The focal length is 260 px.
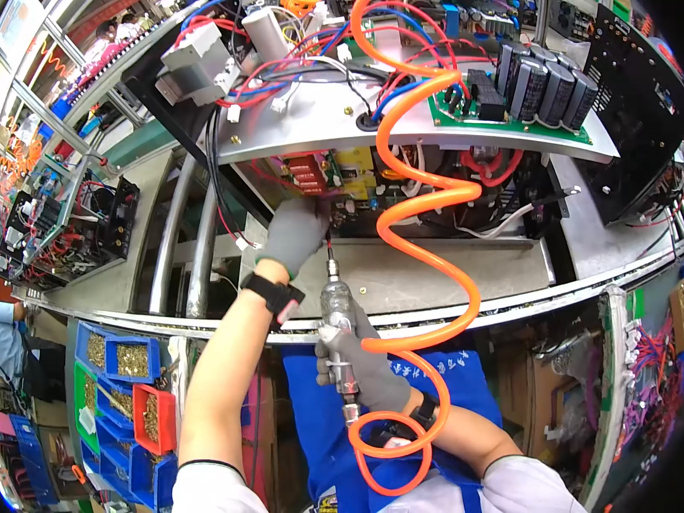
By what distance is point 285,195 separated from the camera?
394 mm

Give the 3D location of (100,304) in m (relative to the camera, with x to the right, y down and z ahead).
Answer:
(-0.750, 0.164, 0.556)

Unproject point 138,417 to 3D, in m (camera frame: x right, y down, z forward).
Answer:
(-0.414, 0.351, 0.351)

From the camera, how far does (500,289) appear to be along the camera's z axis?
1.293 ft

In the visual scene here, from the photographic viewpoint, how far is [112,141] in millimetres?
970

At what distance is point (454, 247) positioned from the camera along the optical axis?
446mm

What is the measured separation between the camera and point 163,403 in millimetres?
345

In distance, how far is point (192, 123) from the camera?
0.254m

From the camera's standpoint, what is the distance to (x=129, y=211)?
2.037 ft

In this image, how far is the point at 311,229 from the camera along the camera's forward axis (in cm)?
32.9

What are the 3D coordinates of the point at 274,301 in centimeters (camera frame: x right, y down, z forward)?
(-7.9, 5.4, 30.3)

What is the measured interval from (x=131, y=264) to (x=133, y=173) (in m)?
0.415

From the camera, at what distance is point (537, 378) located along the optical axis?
0.608m

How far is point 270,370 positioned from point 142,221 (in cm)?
63.5

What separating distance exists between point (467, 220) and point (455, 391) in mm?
309
